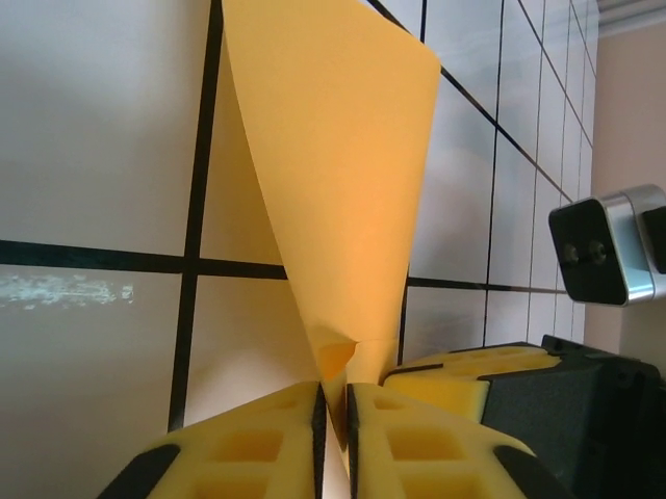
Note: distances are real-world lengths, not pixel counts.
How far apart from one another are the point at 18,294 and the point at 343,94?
0.322 ft

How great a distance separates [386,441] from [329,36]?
0.111 metres

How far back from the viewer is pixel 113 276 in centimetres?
8.1

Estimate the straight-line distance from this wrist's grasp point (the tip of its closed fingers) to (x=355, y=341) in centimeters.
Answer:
4.2

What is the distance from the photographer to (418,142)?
0.514 feet

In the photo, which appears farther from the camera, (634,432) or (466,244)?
(466,244)

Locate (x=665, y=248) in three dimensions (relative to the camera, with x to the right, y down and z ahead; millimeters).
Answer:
(113, -1, 138)

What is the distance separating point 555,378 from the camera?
0.130 metres

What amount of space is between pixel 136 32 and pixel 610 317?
63.8 centimetres

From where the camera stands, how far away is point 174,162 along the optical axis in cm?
9.1

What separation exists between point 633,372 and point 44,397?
0.163 metres

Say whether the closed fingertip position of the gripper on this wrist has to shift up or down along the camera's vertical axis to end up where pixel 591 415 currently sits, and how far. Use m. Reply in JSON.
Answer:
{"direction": "down", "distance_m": 0.019}

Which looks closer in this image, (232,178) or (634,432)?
(232,178)

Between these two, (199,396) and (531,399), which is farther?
(531,399)

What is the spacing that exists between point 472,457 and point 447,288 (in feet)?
0.487

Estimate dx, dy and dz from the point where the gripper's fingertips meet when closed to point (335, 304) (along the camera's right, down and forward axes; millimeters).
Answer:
(0, -18, 34)

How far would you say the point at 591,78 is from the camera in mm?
544

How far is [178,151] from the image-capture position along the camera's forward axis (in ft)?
0.300

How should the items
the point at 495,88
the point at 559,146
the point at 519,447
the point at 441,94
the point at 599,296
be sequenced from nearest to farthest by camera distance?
the point at 519,447, the point at 599,296, the point at 441,94, the point at 495,88, the point at 559,146

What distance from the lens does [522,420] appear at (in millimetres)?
130

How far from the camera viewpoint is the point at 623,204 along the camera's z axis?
0.146 m

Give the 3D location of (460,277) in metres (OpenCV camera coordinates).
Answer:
(0.068, 0.013, 0.216)

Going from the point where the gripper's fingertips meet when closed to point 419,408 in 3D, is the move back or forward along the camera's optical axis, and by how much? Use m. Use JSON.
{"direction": "back", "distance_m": 0.017}

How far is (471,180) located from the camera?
0.224 meters

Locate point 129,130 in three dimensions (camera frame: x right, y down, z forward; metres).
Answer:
(-0.041, -0.025, 0.083)

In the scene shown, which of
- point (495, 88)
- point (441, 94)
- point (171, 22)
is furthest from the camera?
point (495, 88)

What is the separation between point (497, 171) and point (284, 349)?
0.198m
